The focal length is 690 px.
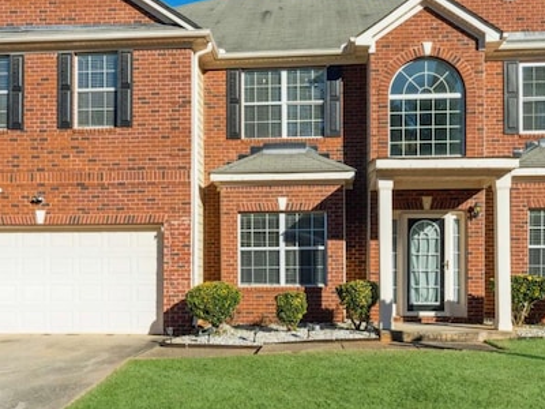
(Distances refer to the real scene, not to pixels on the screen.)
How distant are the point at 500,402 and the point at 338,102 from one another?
806cm

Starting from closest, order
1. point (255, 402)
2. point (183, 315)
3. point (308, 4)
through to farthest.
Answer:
point (255, 402)
point (183, 315)
point (308, 4)

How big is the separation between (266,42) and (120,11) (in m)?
3.12

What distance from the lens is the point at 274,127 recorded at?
47.3 ft

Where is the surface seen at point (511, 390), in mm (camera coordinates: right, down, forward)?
(2663, 2070, 7774)

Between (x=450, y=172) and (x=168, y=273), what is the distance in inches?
214

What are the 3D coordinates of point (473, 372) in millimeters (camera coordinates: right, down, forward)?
(2491, 2084, 8645)

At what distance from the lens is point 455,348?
10.7 m

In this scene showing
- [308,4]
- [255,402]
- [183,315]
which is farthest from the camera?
[308,4]

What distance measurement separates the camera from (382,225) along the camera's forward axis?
476 inches

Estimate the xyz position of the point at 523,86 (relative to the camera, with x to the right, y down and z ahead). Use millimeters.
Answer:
(5129, -2405, 14102)

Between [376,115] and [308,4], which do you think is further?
[308,4]

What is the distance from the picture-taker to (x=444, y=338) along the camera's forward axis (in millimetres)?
11463

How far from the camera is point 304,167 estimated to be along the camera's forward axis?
44.2 feet

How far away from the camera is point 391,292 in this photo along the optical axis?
1205 centimetres

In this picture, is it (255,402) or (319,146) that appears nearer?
(255,402)

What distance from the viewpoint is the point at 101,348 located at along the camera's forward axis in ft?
37.6

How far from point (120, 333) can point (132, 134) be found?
148 inches

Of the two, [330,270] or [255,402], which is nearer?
[255,402]

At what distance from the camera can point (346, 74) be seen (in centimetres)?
1414

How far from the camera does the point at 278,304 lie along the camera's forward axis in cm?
1254

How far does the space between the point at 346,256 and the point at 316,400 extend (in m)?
6.42

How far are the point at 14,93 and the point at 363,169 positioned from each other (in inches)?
276
